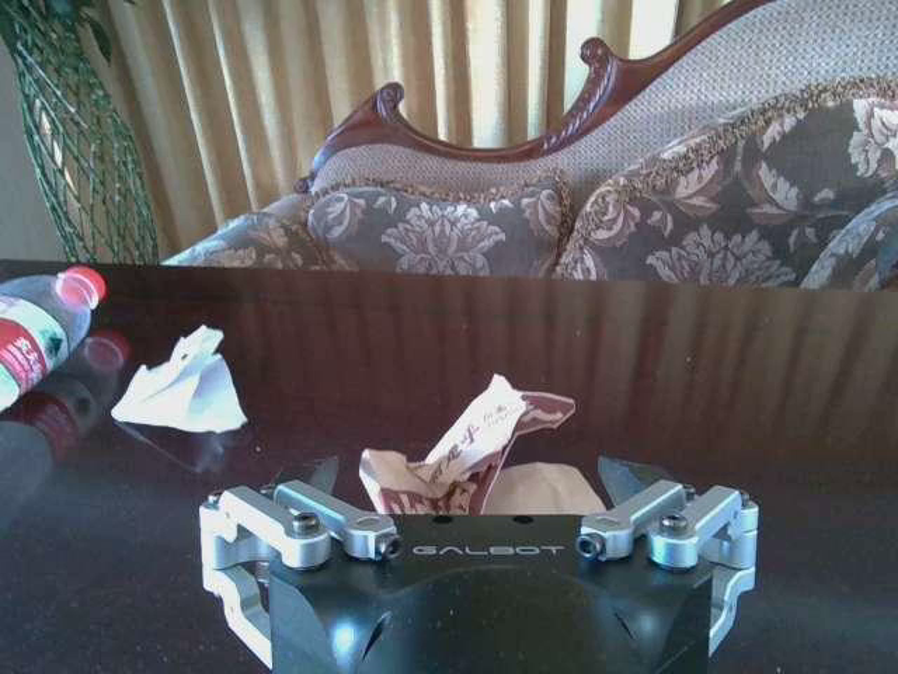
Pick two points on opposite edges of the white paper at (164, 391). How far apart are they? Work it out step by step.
Actual size ≈ 6.9 cm
Edge pixels: (115, 406), (228, 374)
Apparent size = √((228 − 115)² + (406 − 374)²) = 117 px
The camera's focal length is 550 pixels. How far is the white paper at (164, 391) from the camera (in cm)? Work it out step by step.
Distance from the camera = focal length × actual size / apparent size = 550 × 6.9 / 117 = 32.4 cm
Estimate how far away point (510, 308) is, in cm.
42.6
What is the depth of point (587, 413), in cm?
30.7
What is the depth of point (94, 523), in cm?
26.0
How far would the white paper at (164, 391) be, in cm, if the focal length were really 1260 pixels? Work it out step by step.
Distance from the camera = focal length × actual size / apparent size = 1260 × 6.9 / 117 = 74.3 cm
